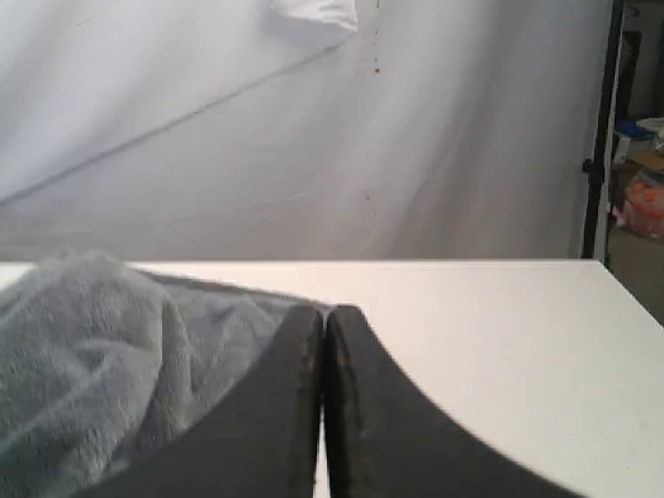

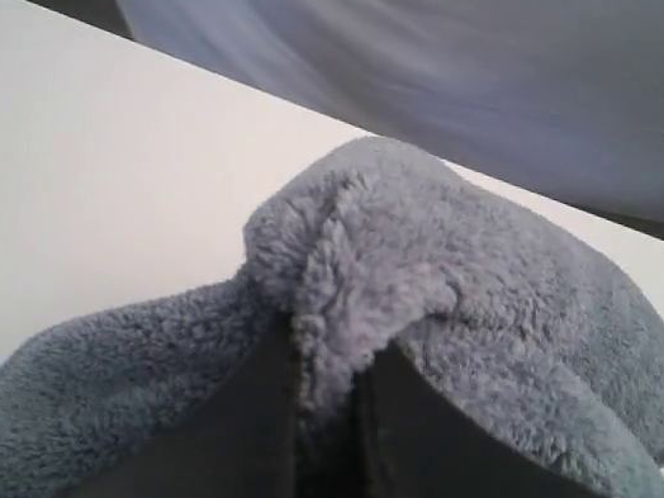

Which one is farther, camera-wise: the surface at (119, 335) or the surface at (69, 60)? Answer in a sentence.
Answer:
The surface at (69, 60) lies farther out.
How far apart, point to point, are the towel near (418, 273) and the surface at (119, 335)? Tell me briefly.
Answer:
Roughly 0.06 m.
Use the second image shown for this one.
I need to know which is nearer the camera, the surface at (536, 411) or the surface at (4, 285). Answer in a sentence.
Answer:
I'd say the surface at (536, 411).
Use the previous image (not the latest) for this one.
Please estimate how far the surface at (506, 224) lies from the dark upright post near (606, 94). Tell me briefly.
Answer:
Approximately 0.31 m.
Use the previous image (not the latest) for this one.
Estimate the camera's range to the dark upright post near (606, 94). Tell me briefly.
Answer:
Roughly 1.20 m from the viewpoint.
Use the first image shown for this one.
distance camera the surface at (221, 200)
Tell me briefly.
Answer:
Estimated at 1.24 m.
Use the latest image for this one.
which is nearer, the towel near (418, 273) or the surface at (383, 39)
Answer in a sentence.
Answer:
I'd say the towel near (418, 273).
